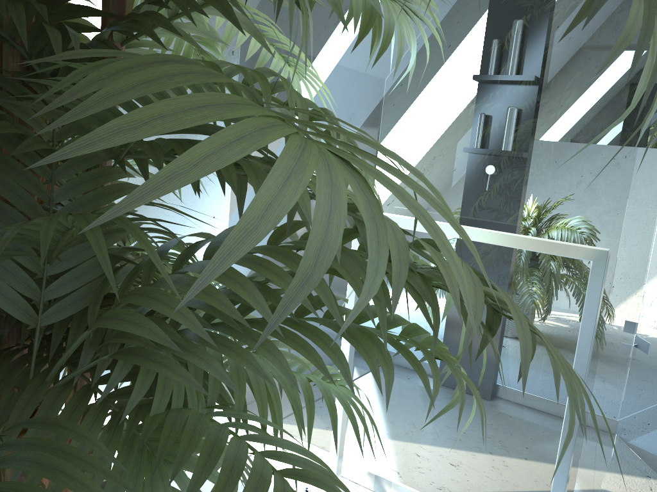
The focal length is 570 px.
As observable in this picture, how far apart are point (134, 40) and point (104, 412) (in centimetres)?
32

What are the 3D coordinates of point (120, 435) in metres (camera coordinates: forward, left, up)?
(0.43, 0.16, -0.14)

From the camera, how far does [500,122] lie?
143 centimetres

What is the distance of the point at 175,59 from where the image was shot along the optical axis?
0.23 meters

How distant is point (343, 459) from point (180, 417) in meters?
1.47

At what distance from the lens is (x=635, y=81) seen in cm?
126

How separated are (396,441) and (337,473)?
196 millimetres

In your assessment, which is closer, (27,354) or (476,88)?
(27,354)

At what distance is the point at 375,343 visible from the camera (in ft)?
1.51

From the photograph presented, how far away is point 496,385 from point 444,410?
3.28ft

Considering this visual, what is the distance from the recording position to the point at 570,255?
49.0 inches

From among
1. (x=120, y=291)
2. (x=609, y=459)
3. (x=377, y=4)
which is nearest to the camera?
(x=120, y=291)

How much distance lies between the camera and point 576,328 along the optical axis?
54.0 inches

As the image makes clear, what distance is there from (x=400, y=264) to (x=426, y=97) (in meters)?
1.25

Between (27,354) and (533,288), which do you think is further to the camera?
(533,288)

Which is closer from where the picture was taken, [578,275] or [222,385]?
[222,385]

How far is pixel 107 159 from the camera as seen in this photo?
481 millimetres

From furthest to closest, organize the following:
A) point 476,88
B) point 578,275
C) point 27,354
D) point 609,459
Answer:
point 609,459 > point 476,88 > point 578,275 > point 27,354

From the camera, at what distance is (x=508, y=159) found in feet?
4.68

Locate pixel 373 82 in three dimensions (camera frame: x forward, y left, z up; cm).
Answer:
(162, -13, 47)

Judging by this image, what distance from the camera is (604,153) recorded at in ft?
4.28

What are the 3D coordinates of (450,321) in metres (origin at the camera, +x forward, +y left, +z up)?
(1.55, -0.33, -0.21)

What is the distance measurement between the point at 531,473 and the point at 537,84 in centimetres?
98
